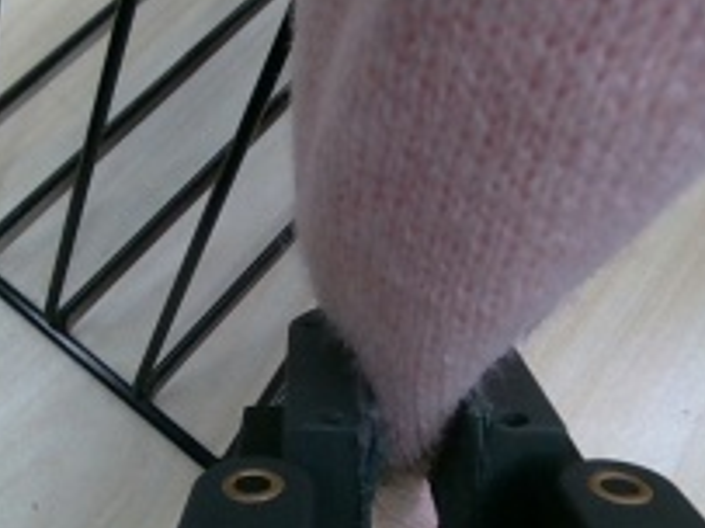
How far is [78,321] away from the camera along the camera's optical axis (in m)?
0.216

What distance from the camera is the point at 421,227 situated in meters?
0.073

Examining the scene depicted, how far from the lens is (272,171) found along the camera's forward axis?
245 millimetres

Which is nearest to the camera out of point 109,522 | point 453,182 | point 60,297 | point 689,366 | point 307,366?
point 453,182

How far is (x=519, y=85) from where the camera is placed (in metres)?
0.062

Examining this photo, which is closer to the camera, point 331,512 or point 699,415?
point 331,512

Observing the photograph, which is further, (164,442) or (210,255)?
(210,255)

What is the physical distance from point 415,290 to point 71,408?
6.19 inches

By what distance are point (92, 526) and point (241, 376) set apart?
0.057 metres

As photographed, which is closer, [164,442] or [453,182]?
[453,182]

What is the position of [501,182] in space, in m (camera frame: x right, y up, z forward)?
(0.013, 0.007, 0.067)

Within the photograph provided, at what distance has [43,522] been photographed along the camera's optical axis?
0.193m

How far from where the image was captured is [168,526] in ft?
0.648

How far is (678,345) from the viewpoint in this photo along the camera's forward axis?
24.4 centimetres

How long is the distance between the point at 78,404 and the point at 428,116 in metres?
0.170

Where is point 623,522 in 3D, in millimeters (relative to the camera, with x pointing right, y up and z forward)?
(24, -23, 66)

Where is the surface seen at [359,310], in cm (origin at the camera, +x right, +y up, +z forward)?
(0.1, -0.5, 8.5)

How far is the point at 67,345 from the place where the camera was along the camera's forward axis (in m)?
0.210

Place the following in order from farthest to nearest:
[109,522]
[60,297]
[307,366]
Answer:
[60,297], [109,522], [307,366]

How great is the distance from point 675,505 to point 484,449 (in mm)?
18

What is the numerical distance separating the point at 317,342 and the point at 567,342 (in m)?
0.157

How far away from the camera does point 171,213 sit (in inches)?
9.16

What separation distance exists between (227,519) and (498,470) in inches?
1.12
